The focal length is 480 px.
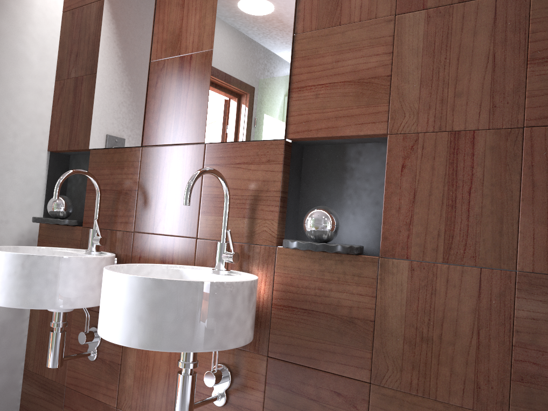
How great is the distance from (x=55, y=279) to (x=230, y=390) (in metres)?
0.64

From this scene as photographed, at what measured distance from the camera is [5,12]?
196cm

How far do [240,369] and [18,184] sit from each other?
1.29 metres

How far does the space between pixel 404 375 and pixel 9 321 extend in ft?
5.48

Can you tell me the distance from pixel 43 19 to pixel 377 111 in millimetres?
1630

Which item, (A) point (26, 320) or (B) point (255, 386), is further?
(A) point (26, 320)

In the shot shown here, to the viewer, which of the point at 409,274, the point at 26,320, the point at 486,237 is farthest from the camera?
the point at 26,320

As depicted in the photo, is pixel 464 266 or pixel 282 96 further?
pixel 282 96

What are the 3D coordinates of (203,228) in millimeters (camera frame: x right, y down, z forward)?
(-231, 76, 1565)

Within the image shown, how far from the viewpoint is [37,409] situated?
199 centimetres

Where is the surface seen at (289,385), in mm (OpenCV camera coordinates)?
(44, 503, 1332)

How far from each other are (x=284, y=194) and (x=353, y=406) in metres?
0.61

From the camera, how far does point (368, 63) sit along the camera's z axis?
1.29 metres

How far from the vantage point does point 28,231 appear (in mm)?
2068

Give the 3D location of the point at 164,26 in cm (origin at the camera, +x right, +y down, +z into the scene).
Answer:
(-40, -66, 176)

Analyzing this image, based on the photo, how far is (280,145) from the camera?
142 cm

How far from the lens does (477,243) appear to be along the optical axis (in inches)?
43.0

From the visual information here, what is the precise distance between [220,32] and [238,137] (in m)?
0.38

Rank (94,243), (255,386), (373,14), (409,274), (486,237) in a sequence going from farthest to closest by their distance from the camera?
1. (94,243)
2. (255,386)
3. (373,14)
4. (409,274)
5. (486,237)

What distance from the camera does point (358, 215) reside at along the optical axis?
139cm

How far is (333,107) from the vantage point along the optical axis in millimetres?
1336

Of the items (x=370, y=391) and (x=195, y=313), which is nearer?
(x=195, y=313)

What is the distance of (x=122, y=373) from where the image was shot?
1.72 meters
